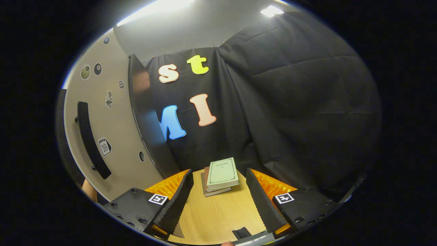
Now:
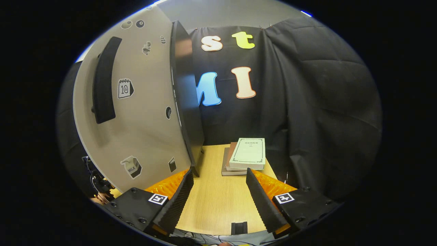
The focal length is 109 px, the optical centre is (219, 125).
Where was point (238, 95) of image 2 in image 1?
[200, 123]
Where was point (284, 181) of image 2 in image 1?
hidden
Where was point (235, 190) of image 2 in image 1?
[222, 206]
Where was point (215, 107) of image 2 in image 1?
[181, 139]
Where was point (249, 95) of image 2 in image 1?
[210, 121]
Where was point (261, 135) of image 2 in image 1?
[230, 154]
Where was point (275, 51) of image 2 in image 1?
[227, 71]
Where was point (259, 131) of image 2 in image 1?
[228, 150]
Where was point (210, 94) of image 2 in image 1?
[175, 128]
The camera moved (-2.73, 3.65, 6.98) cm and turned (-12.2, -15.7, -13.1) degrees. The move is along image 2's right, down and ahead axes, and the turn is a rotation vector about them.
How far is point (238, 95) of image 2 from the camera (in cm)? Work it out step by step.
Same point in image 1: (200, 123)
Lens distortion: too large to triangulate
Depth by eye ≈ 78.0 cm
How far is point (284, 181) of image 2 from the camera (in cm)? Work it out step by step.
Same point in image 1: hidden, so can't triangulate
Depth by eye ≈ 64.8 cm
